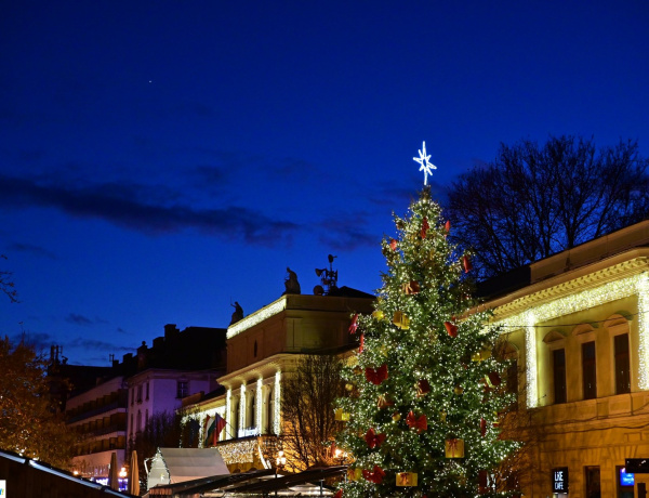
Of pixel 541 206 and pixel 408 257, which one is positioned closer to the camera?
pixel 408 257

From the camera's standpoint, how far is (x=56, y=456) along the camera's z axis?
48.9 meters

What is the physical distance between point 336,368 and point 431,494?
25.3m

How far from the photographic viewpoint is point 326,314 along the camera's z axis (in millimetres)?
60938

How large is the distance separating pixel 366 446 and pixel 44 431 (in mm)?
19331

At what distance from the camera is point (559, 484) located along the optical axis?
31859mm

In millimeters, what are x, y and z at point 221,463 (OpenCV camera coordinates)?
(-4271, 8877, 44875)

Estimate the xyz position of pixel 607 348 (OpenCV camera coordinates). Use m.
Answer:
(8.03, 2.81, 30.83)

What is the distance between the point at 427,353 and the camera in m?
26.0

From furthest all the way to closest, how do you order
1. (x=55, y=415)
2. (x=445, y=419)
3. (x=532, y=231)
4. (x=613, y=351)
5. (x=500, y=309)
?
(x=55, y=415)
(x=532, y=231)
(x=500, y=309)
(x=613, y=351)
(x=445, y=419)

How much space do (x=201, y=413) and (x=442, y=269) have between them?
51354mm

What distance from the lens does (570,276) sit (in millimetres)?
31828

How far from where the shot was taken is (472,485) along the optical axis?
82.8ft

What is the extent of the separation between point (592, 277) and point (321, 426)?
66.8 feet

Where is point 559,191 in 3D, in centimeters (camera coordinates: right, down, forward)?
(1077, -265, 4969)

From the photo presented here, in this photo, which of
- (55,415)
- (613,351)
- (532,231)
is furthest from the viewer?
(55,415)

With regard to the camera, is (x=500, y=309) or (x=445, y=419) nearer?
(x=445, y=419)

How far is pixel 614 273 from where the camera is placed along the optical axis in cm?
2997

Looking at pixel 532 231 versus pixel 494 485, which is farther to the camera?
pixel 532 231

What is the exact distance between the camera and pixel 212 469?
44.0 m

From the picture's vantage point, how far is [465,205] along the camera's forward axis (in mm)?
52406

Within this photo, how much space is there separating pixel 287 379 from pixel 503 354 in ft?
74.7

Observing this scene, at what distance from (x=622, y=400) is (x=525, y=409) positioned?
518 cm
